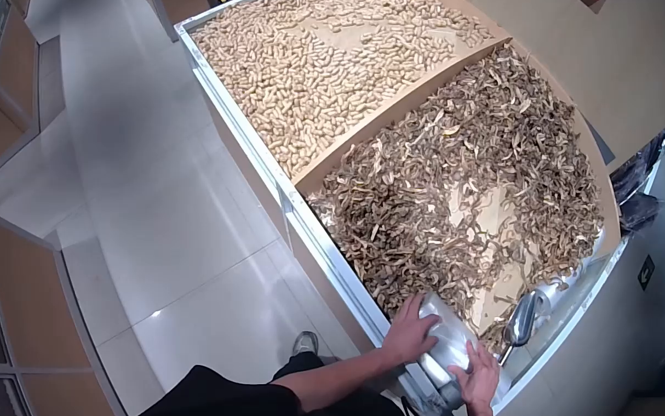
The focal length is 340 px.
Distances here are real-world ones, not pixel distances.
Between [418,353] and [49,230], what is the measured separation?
7.022 feet

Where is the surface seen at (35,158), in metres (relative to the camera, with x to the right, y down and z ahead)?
(-2.193, -0.361, 1.738)

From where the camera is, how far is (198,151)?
6.063 feet

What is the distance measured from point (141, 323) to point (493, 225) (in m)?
1.57

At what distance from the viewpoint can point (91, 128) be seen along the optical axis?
6.248ft

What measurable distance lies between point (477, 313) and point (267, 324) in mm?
1004

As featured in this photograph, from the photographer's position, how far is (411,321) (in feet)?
1.99

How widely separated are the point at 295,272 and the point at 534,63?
1.30 meters

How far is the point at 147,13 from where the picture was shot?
253.1cm

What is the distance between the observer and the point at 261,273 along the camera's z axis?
1533 mm

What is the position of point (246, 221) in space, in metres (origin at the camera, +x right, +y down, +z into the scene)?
(-0.433, 0.069, 1.655)

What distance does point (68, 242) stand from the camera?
152.5 cm

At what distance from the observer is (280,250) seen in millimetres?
1574

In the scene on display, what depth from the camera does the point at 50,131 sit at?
1.85 meters

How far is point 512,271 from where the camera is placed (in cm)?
73.8

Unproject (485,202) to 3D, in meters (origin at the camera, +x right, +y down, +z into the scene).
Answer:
(0.372, -0.012, 0.751)

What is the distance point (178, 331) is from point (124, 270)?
0.47 m
